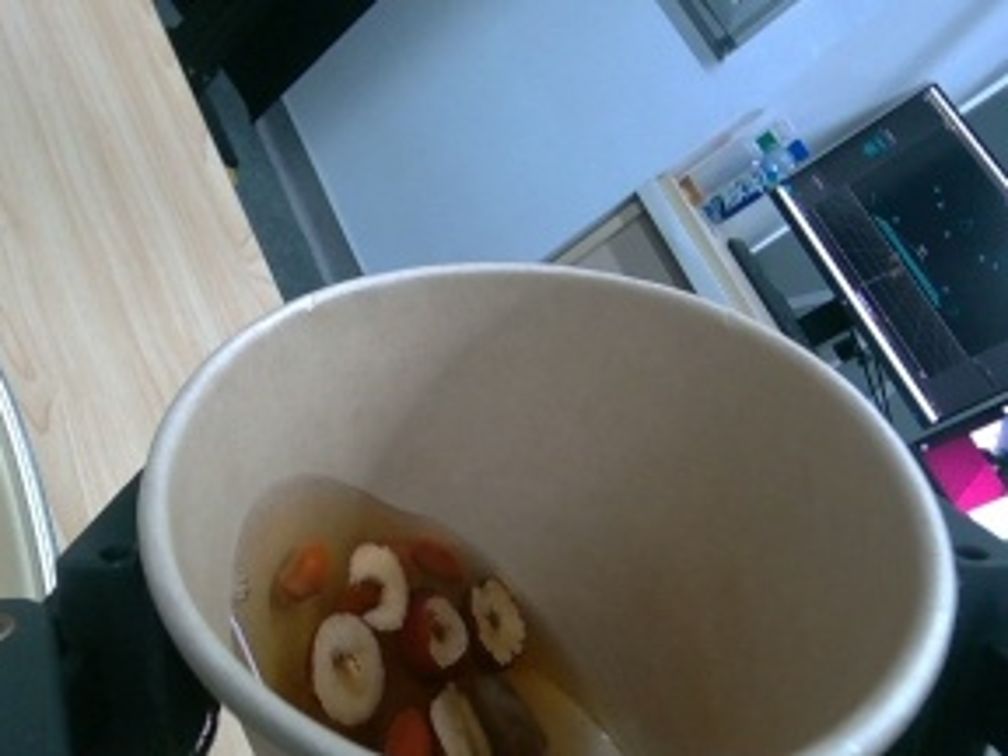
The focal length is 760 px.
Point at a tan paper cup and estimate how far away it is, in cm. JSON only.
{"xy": [680, 484], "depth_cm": 10.5}
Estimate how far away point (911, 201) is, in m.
1.50
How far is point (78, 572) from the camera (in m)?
0.07
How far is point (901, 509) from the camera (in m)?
0.07
